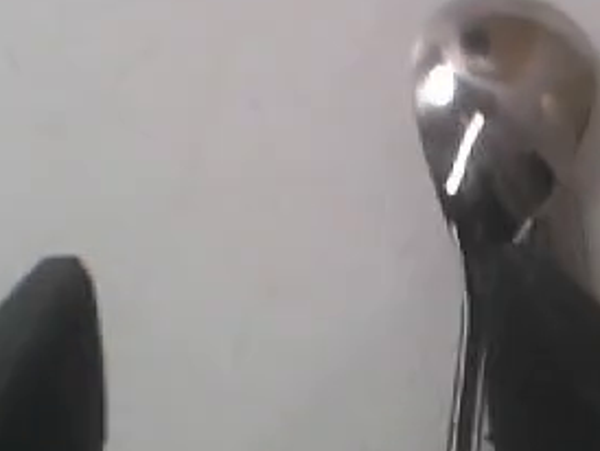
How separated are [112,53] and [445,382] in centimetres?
8.9

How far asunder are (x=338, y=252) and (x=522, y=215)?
34 mm

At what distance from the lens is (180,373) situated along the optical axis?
20.1cm

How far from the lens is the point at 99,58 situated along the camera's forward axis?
0.693 ft

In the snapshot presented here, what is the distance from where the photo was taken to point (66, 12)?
21.3 centimetres

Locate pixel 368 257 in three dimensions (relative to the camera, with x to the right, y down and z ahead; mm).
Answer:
(13, 6, 203)

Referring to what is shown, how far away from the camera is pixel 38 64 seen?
0.694 ft

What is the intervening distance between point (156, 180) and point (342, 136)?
0.04 meters

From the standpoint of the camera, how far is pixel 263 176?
20.6 cm

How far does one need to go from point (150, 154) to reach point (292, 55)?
0.03m

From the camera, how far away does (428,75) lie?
0.21 metres

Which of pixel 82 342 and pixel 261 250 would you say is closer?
pixel 82 342

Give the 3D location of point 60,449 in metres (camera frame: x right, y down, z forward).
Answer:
(-0.023, 0.021, 0.105)

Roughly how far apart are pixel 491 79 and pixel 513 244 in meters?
0.03

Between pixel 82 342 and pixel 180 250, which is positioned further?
pixel 180 250

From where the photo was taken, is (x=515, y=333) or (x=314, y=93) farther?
(x=314, y=93)

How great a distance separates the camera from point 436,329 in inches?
7.90

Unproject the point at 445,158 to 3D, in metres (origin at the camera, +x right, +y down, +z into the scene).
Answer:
(0.027, -0.013, 0.202)

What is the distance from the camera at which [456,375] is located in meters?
0.20

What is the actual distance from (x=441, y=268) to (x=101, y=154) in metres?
0.07

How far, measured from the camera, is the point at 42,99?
210 mm
